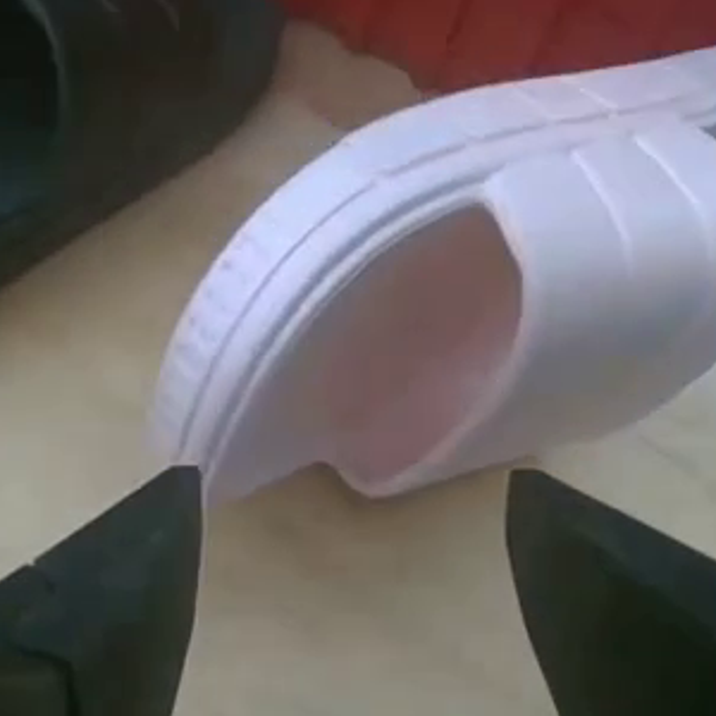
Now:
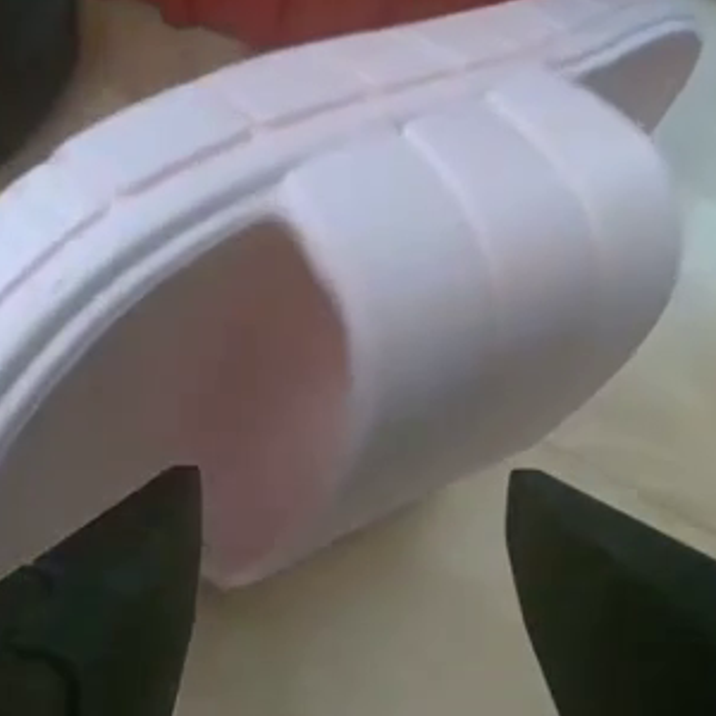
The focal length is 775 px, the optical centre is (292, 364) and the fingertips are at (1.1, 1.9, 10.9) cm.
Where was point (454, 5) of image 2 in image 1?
[606, 61]
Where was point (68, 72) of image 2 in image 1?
[266, 84]
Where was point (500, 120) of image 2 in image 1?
[644, 155]
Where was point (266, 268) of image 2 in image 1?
[469, 241]
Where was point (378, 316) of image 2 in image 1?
[544, 285]
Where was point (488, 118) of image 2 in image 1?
[635, 152]
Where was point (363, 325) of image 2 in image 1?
[534, 291]
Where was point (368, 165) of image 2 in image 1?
[547, 176]
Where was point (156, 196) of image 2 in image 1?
[404, 180]
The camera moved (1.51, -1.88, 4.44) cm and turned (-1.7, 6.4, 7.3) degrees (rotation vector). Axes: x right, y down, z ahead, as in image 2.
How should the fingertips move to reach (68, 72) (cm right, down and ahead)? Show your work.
Same point in image 1: (266, 84)
Lens distortion: small
Without the rotation = (266, 84) rotated by (1.7, -6.4, -7.3) degrees = (140, 65)
Disparity in x = 140 − 68 = 72 px
Pixels from centre = 140 − 292 = -152 px
Depth = (focal length × move right − pixels from centre × move ahead) / disparity = (775 × 1.51 − (-152) × 4.44) / 72 = (1170.25 − (-674.88)) / 72 = 1845.13 / 72 = 25.6 cm
Right of the camera = (x − centre x) × depth / focal length = (68 − 292) × 25.6 / 775 = -7.4 cm
Down from the camera = (y − centre y) × depth / focal length = (72 − 364) × 25.6 / 775 = -9.6 cm
Offset = (right, down, depth) − fingertips = (-7.4, -9.6, 25.6) − (1.1, 1.9, 10.9) = (-8.5, -11.5, 14.7) cm
Would the fingertips close on that exact spot? no
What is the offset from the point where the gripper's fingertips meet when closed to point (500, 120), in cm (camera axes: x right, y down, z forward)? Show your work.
Same point in image 1: (644, 155)
Lens distortion: small, but there's too little parallax to triangulate reliably
Estimated depth ≈ 12.2 cm
Right of the camera = (x − centre x) × depth / focal length = (500 − 292) × 12.2 / 775 = 3.3 cm
Down from the camera = (y − centre y) × depth / focal length = (120 − 364) × 12.2 / 775 = -3.8 cm
Offset = (right, down, depth) − fingertips = (3.3, -3.8, 12.2) − (1.1, 1.9, 10.9) = (2.2, -5.7, 1.3) cm
Would the fingertips close on that exact spot? no
